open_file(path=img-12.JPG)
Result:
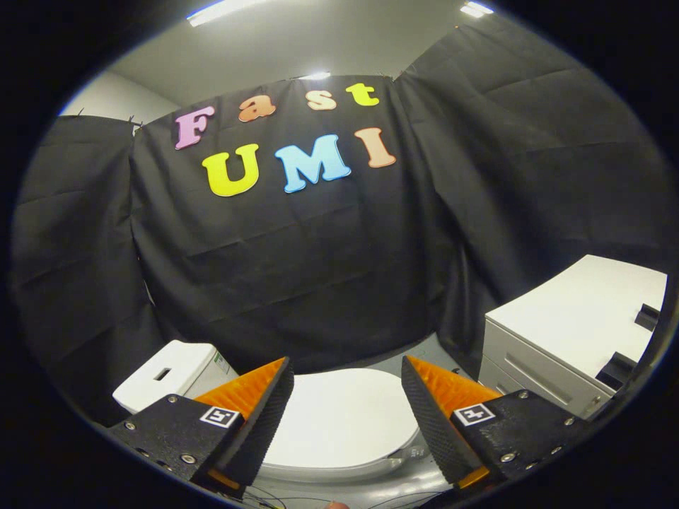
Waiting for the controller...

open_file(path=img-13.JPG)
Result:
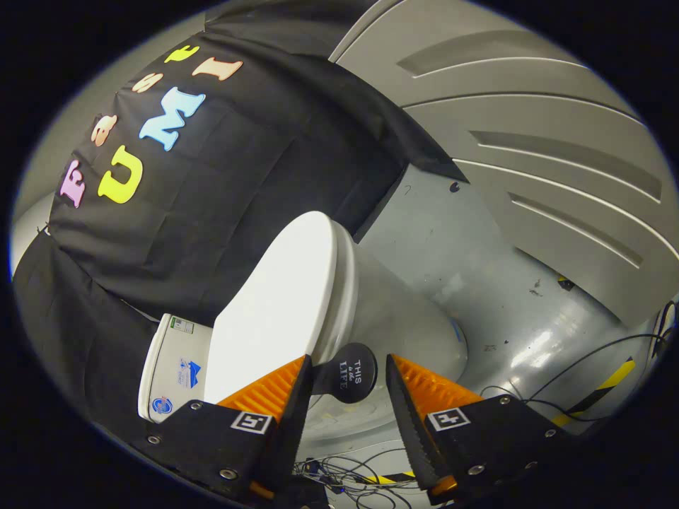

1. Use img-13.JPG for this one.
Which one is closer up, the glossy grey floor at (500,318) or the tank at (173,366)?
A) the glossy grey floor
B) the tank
B
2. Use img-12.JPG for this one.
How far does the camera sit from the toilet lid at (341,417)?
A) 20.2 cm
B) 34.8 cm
B
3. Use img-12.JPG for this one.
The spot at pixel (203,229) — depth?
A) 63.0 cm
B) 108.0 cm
B
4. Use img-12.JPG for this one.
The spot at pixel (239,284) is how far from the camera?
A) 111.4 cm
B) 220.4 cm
A
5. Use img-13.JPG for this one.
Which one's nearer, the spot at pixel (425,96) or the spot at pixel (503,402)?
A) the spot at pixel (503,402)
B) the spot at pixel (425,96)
A
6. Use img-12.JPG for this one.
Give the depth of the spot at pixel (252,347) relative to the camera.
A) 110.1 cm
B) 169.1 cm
A
